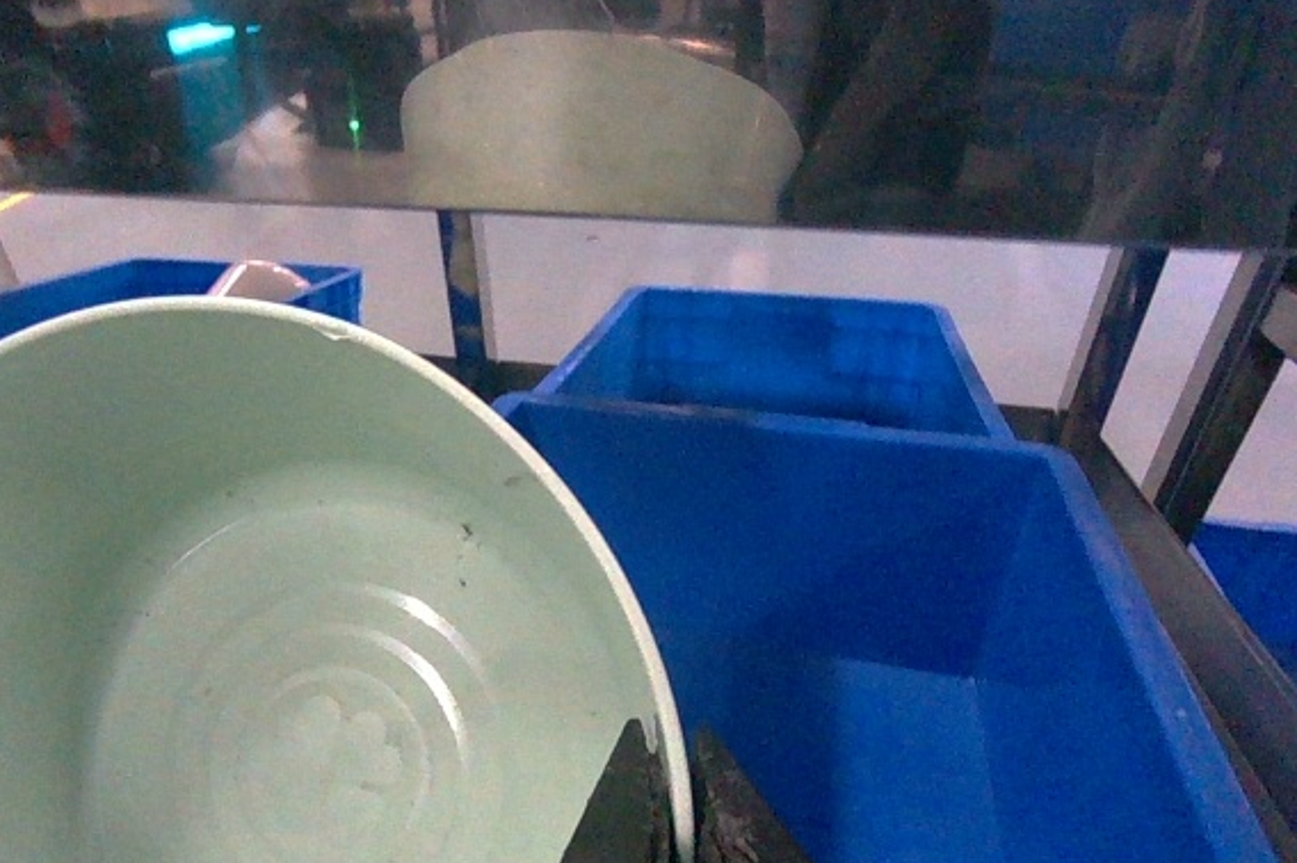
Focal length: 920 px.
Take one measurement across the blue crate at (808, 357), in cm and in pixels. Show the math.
Actual span: about 31.9 cm
Endpoints: (588, 338), (977, 372)
Apparent span = sqrt((977 - 588)^2 + (372 - 338)^2) = 390 px
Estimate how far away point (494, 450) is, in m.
0.10
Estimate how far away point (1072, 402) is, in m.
0.90
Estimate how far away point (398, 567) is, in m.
0.13
